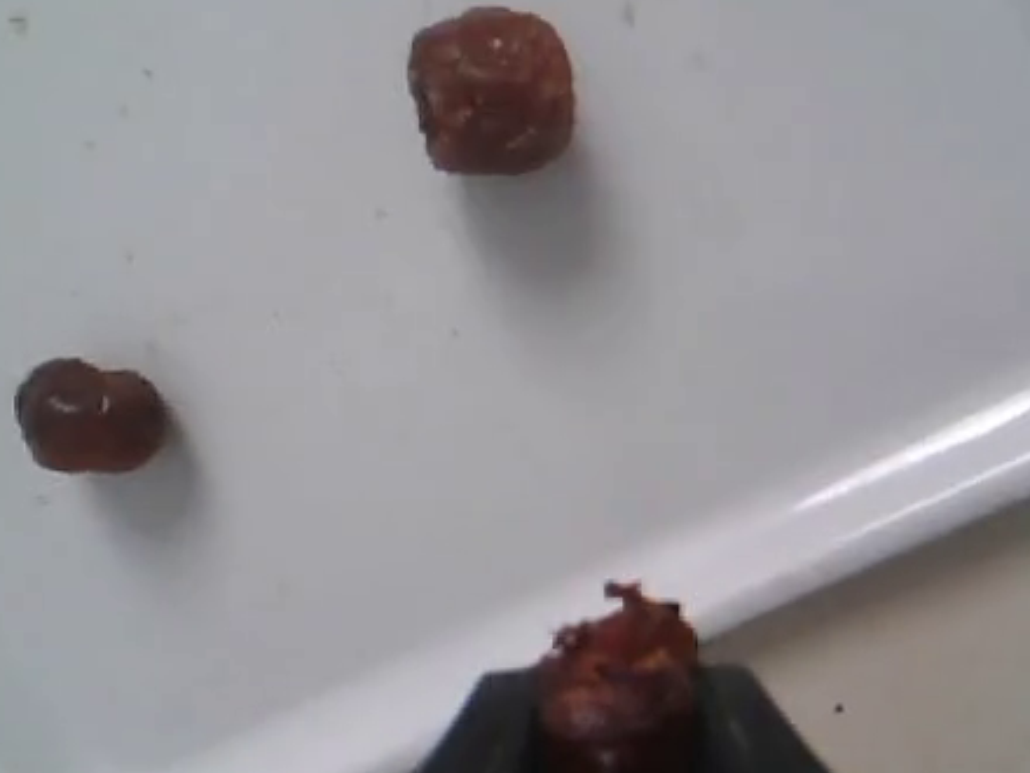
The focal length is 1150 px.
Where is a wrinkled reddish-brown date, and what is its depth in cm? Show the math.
Pixel: (488, 71)
Opposite edges: (491, 8), (491, 174)
Size in the image = 174 - 8 = 166 px
Actual size ≈ 2.5 cm
Distance from the camera = focal length × actual size / size in the image = 1150 × 2.5 / 166 = 17.3 cm
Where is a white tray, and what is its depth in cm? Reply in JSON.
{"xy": [893, 247], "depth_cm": 20.0}
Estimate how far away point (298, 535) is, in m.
0.224
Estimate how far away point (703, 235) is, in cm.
20.2
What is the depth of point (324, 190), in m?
0.206
